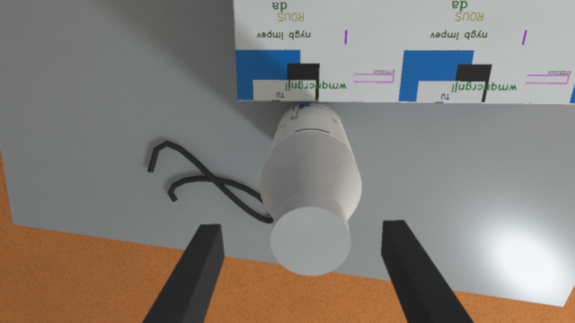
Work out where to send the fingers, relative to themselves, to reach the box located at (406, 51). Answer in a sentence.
In the tool frame, the box located at (406, 51) is offset from the fingertips by 2.7 inches right, 2.2 inches up and 5.2 inches forward.
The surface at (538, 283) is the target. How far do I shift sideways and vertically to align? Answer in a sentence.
Along its own axes, the gripper should go toward the surface at (538, 283) by 8.6 inches right and 5.8 inches down.
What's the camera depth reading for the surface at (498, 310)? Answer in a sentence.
Relative to the camera, the surface at (498, 310) sits at a depth of 12.8 inches.
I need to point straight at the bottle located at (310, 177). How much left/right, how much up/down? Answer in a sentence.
The in-plane displacement between the gripper axis and the bottle located at (310, 177) amounts to 0.2 inches right and 0.3 inches up.
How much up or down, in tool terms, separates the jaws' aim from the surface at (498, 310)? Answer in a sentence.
In the eye-in-hand camera, the up/down gap between the gripper's aim and the surface at (498, 310) is 7.1 inches down.
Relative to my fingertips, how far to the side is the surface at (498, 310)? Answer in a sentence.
The TCP must translate sideways to align with the surface at (498, 310), by 7.5 inches right.
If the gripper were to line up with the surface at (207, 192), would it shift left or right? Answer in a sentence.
The side of the gripper that the surface at (207, 192) is on is the left.
